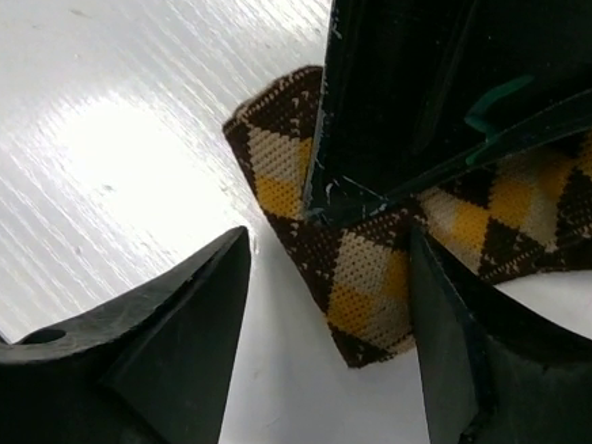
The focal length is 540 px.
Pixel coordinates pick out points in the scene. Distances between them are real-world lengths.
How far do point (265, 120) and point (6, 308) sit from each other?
0.338 feet

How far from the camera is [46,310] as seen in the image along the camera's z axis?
0.176 m

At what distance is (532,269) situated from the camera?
152mm

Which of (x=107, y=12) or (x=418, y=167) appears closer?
(x=418, y=167)

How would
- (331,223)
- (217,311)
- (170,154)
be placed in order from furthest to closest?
1. (170,154)
2. (331,223)
3. (217,311)

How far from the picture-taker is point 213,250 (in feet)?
0.420

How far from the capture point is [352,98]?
118 mm

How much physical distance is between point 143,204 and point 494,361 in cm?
13.0

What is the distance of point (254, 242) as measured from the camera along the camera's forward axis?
0.553 ft

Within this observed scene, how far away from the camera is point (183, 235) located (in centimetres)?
17.1

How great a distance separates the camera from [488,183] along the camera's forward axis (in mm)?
150

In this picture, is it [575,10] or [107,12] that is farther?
[107,12]

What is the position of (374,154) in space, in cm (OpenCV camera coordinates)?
(1.9, -1.6, 12.7)

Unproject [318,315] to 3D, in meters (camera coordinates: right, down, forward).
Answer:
(0.007, 0.029, 0.167)

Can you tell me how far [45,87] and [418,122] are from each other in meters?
0.123

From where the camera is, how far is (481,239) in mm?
151

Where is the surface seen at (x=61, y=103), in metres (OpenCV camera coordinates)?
(-0.074, -0.038, 0.174)

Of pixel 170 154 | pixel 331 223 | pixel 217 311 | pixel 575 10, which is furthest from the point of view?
pixel 170 154

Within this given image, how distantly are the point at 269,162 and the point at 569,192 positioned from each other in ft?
0.274

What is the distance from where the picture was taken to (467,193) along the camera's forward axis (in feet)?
0.495

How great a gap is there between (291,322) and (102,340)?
0.094 meters

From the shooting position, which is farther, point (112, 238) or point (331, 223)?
point (112, 238)
